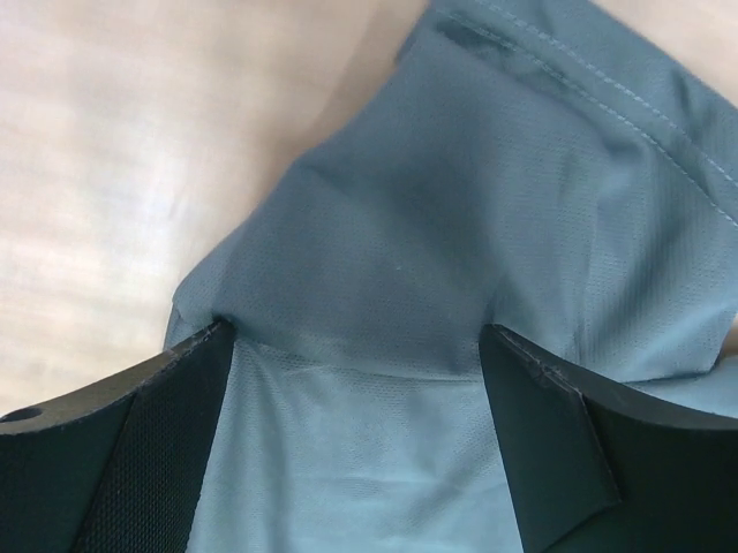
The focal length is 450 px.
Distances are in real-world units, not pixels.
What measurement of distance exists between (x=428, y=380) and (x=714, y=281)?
0.10 meters

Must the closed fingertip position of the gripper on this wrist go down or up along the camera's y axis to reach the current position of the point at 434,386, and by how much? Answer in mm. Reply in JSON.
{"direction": "down", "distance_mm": 20}

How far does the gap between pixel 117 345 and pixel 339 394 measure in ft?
0.26

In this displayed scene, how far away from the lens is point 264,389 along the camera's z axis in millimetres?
160

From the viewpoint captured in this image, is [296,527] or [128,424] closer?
[128,424]

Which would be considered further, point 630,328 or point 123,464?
point 630,328

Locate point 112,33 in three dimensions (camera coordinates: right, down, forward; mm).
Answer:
(-67, -64, 117)

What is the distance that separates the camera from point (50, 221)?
0.443ft

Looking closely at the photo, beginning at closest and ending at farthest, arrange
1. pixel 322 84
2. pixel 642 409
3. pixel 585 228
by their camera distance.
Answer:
pixel 642 409
pixel 322 84
pixel 585 228

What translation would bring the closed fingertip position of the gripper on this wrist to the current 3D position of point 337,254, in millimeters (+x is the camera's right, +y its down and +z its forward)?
(-7, -26, -9)

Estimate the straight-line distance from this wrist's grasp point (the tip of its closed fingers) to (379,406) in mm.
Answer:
31

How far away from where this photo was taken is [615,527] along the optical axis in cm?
7.5

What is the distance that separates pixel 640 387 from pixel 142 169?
185mm

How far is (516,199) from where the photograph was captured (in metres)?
0.14

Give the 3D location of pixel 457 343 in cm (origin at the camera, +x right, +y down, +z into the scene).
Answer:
(2.9, 2.2, 15.3)

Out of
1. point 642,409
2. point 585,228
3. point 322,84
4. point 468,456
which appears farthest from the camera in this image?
point 468,456

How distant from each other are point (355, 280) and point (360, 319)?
13mm

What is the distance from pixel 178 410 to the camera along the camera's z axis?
0.11 m

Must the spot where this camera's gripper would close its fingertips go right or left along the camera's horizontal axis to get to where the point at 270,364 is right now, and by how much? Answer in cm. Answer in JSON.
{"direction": "left", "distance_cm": 3.1}

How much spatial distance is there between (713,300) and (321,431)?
14.2 centimetres

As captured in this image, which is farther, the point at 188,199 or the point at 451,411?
the point at 451,411

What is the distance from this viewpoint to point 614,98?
13.2 centimetres

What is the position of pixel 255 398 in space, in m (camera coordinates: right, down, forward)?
(-0.041, 0.042, 0.160)

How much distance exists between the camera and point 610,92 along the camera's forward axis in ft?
0.43

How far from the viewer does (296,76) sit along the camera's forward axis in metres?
0.12

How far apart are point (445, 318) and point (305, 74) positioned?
3.36 inches

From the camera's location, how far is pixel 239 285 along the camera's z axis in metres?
0.14
